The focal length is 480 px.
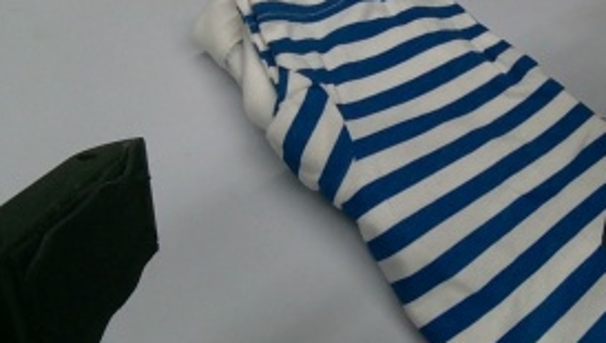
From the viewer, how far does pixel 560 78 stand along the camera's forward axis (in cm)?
26.1

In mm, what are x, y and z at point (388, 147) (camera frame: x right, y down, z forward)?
(36, -10, 197)

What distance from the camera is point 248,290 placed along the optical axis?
184 millimetres

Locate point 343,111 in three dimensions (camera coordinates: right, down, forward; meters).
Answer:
(0.018, -0.025, 0.201)

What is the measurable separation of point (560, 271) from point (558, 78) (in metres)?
0.13

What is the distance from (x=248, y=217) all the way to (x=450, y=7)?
165 millimetres

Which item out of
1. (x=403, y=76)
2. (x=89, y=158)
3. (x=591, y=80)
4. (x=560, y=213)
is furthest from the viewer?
(x=591, y=80)

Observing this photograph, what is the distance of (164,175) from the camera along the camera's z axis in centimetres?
20.4

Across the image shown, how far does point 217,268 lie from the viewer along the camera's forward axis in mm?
187

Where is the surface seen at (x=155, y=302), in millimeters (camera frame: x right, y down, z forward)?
(-52, 46, 178)

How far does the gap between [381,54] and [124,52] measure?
122 mm

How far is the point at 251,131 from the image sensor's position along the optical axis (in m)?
0.22

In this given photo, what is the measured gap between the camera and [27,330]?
65 millimetres

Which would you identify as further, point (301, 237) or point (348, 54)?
point (348, 54)

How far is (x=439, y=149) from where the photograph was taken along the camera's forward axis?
205mm

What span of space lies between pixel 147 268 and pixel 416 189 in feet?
0.35

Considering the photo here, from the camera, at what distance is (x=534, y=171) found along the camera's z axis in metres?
0.21

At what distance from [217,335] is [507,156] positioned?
0.14 m

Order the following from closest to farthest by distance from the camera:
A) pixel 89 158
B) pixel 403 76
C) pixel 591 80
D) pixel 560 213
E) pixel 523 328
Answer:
pixel 89 158
pixel 523 328
pixel 560 213
pixel 403 76
pixel 591 80

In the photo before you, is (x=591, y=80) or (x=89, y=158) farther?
(x=591, y=80)

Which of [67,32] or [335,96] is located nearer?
[335,96]

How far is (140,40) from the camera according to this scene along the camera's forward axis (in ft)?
0.78

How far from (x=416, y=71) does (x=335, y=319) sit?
119 millimetres
